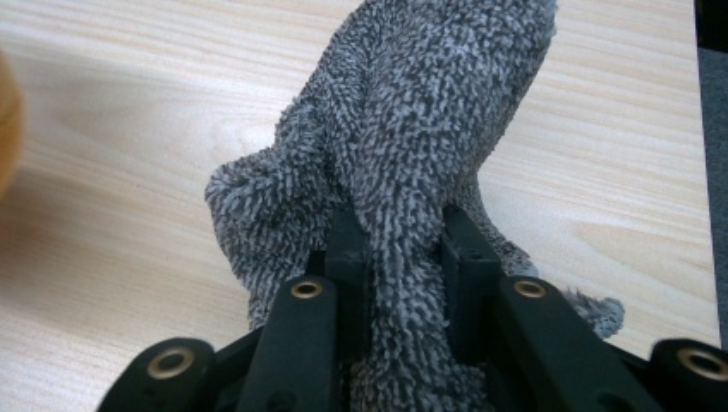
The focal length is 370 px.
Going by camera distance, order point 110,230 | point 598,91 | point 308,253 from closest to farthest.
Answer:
point 308,253 < point 110,230 < point 598,91

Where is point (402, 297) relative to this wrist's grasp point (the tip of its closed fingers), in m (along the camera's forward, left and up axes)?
(-0.035, 0.001, -0.013)

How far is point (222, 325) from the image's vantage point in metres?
0.14

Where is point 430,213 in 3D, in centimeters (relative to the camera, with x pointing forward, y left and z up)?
(8.3, -1.5, -0.2)

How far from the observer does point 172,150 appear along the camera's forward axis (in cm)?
17.4

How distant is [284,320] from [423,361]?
1.17 inches

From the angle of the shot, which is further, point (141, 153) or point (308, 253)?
point (141, 153)

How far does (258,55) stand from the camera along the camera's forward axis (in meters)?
0.20

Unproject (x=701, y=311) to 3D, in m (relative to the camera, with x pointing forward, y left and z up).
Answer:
(0.146, -0.133, -0.042)

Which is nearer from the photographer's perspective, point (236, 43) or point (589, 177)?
point (589, 177)

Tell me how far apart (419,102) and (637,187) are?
14.0 centimetres

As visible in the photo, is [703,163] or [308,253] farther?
[703,163]

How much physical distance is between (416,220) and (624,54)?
192 mm

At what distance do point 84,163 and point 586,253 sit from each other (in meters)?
0.23

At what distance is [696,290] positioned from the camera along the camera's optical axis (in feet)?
0.49

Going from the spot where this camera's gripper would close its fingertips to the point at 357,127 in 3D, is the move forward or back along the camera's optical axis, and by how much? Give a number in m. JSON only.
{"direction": "back", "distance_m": 0.018}

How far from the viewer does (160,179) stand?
16.8 centimetres

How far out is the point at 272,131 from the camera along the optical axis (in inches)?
6.99

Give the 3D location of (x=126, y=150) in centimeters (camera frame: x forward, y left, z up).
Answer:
(17.4, 11.1, 2.6)

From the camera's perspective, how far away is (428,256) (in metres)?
0.08

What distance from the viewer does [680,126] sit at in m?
0.18

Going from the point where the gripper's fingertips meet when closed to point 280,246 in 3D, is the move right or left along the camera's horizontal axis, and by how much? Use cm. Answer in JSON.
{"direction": "left", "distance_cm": 2.9}

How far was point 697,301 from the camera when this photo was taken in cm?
14.8

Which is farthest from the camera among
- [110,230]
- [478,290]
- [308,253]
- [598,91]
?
[598,91]

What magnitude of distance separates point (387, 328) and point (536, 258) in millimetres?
103

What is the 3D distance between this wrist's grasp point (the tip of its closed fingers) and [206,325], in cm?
8.6

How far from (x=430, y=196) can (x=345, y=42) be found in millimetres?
51
